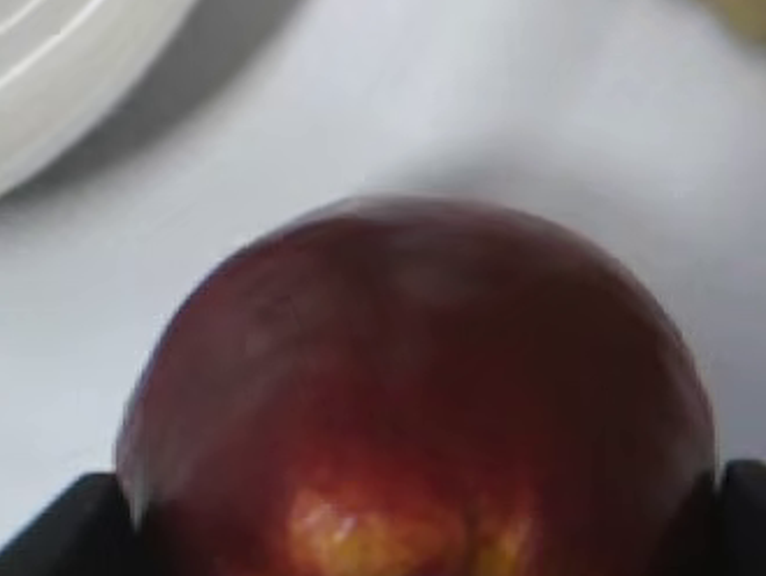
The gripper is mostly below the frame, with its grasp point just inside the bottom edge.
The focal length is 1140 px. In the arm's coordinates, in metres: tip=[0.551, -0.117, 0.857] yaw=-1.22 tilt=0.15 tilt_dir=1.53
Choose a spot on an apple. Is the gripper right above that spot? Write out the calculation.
Apple: pixel (414, 521)
Going straight down, the gripper lands at: (425, 566)
Offset right in the picture ≈ 0.001 m
Offset up in the picture ≈ 0.017 m
Picture right, in the arm's axes = (cos(yaw), sin(yaw)) = (cos(-1.22), sin(-1.22)) = (0.344, -0.939)
Picture up, in the arm's axes = (-sin(yaw), cos(yaw)) = (0.939, 0.344)
Move = offset right * picture right + offset up * picture up = 0.001 * (0.344, -0.939) + 0.017 * (0.939, 0.344) = (0.016, 0.005) m
New position = tip + move = (0.551, -0.117) + (0.016, 0.005) = (0.567, -0.112) m
Distance to move = sqrt(0.016^2 + 0.005^2) = 0.017 m
Lined up (within 0.02 m)? 0.017 < 0.02, so yes
